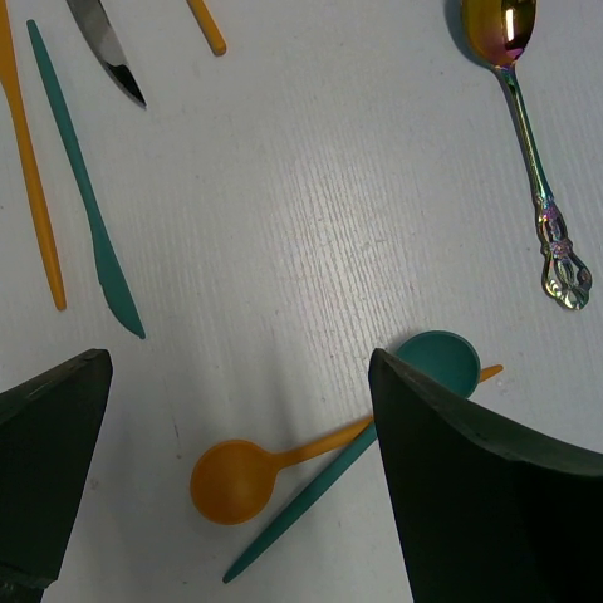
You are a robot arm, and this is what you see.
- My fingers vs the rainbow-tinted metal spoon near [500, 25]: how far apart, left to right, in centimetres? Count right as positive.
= +13.3
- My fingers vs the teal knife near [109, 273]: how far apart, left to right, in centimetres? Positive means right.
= -7.7
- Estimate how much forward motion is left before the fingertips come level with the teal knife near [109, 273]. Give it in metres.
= 0.104
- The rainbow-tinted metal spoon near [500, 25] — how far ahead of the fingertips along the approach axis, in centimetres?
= 19.9
